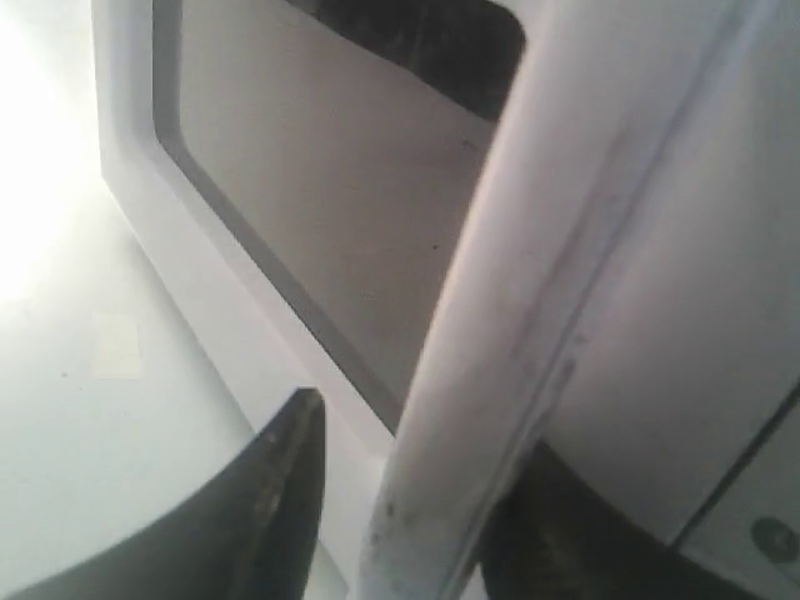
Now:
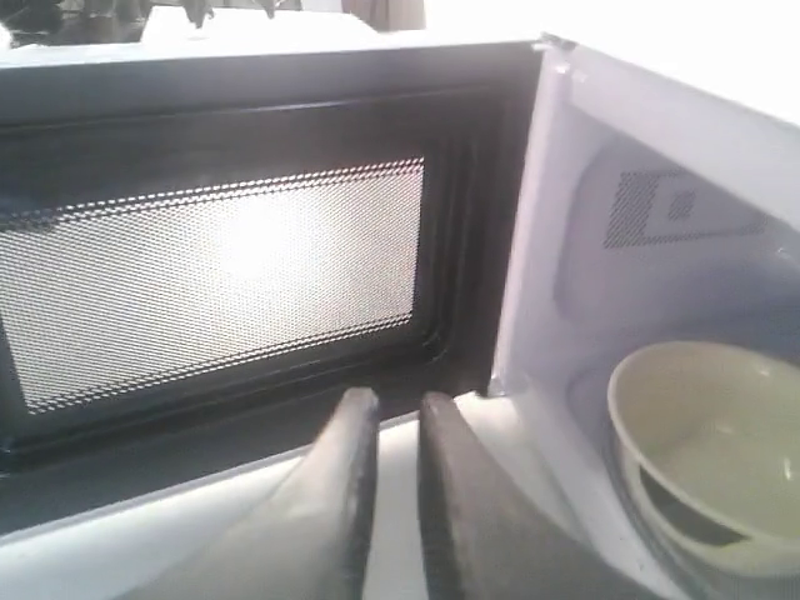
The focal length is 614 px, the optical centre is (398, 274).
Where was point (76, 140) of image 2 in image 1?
out of view
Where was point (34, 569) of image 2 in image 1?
out of view
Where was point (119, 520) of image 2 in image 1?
out of view
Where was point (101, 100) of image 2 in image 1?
out of view
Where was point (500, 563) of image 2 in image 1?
on the gripper
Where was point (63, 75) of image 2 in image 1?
out of view
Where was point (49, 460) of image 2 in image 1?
out of view
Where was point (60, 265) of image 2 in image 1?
out of view
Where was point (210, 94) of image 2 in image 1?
out of view
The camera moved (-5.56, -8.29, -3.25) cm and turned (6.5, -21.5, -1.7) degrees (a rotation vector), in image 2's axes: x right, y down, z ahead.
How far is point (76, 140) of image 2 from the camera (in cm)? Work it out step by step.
Match in image 1: out of view, so can't triangulate
Depth by eye ≈ 28.5 cm
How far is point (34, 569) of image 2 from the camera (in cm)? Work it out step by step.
Match in image 1: out of view, so can't triangulate
Depth by eye ≈ 32.5 cm
